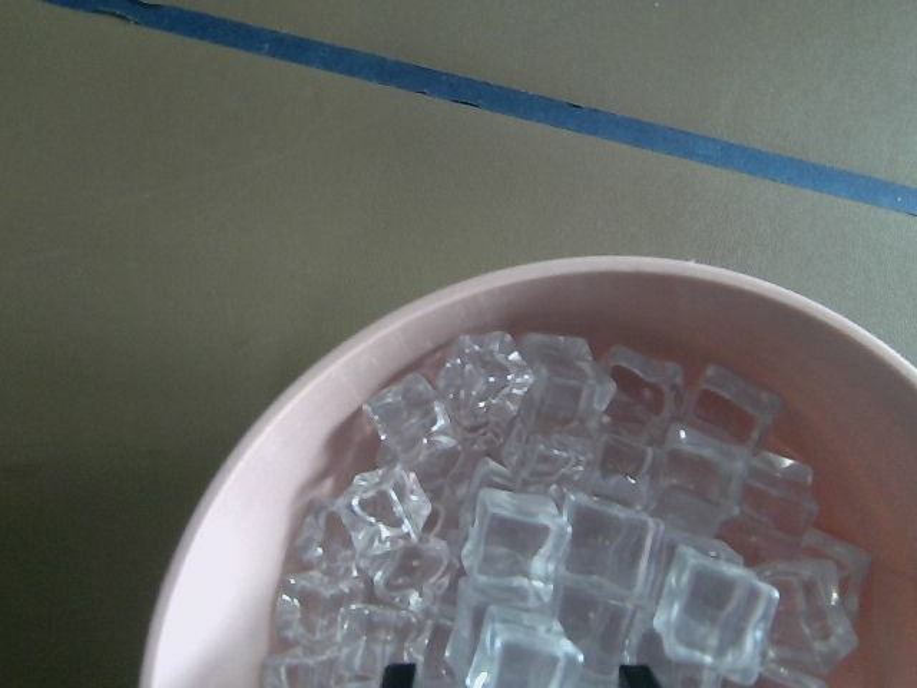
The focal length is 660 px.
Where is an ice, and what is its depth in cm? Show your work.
Position in the image: (714, 612)
Edge pixels: (660, 596), (767, 633)
Span in pixels = √((767 − 660)² + (633 − 596)²) = 113 px
True span ≈ 2.8 cm
Distance = focal length × true span ÷ span in pixels = 660 × 2.8 ÷ 113 = 16.4 cm
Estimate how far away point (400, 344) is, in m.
0.158
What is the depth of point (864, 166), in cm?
24.5
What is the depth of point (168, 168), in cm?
24.1
